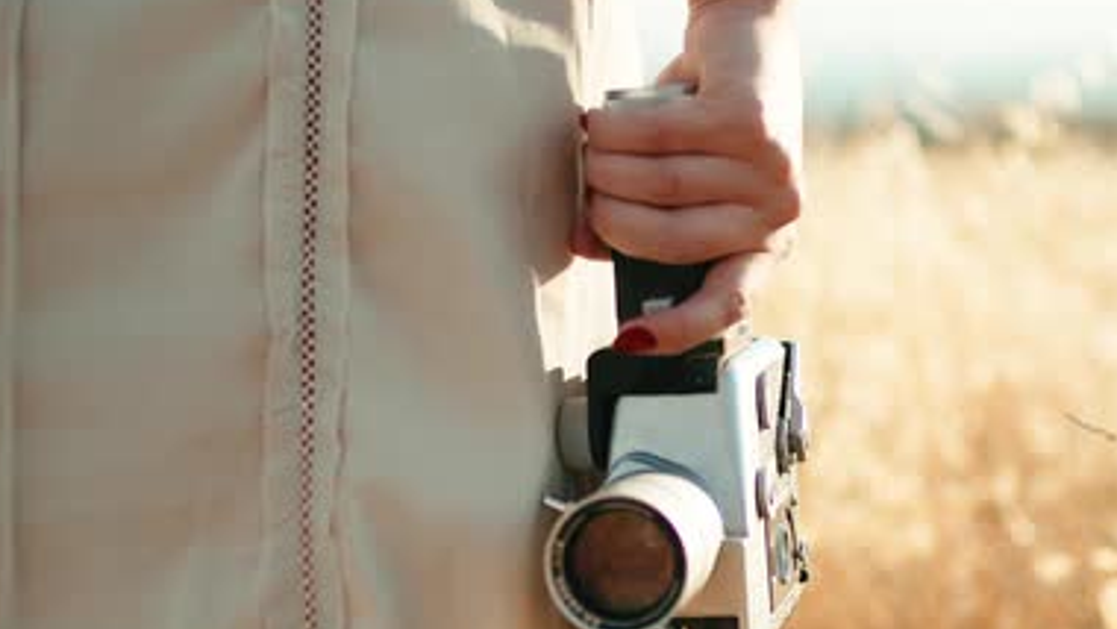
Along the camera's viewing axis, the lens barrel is 1085 millimeters out.
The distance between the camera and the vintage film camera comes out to 1099 millimeters.
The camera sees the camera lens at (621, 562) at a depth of 1087 millimeters.
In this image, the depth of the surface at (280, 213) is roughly 1057 millimeters.
